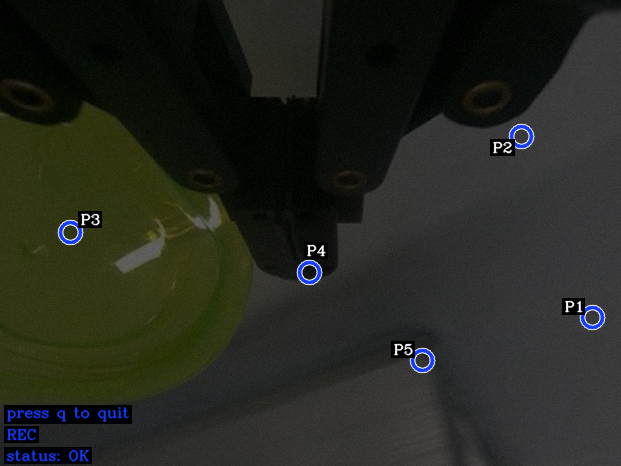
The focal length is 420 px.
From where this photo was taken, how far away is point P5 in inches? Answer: 6.8 inches.
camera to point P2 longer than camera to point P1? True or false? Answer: False.
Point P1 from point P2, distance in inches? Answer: 3.6 inches.
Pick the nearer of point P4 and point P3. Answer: Point P4.
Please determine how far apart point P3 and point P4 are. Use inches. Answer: 4.0 inches.
